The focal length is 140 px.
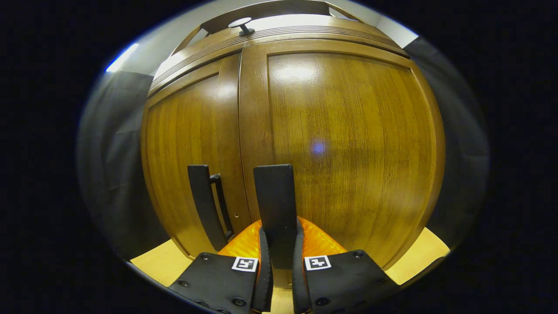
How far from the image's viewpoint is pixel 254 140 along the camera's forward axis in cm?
12.9

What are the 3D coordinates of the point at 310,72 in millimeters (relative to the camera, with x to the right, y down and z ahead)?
(32, -103, 114)

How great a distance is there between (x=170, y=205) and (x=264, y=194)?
0.672 ft

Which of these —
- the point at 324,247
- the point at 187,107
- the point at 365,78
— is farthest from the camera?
the point at 187,107

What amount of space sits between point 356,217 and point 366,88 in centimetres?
16.0

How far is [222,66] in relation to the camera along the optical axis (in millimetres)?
125

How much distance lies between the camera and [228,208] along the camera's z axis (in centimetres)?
14.1

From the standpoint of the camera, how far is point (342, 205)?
0.422ft

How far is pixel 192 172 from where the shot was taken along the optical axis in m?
0.11

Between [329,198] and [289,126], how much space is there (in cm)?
9.0

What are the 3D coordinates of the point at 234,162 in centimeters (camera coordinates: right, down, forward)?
(-4.5, 0.2, 13.5)

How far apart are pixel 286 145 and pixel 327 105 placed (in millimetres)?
59

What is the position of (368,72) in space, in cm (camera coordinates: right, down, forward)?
(10.0, -11.3, 10.1)

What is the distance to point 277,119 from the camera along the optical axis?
0.415ft

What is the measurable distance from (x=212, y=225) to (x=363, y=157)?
0.17 meters

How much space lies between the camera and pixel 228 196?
140 mm

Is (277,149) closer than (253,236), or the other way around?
(253,236)

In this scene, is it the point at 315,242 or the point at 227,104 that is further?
the point at 227,104

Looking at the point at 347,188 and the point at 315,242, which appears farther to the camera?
the point at 347,188

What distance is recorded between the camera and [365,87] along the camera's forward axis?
0.11 meters

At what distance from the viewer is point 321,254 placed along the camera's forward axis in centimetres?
7.0

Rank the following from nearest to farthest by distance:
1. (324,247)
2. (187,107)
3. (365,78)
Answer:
(324,247), (365,78), (187,107)

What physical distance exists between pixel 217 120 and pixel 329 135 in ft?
0.38
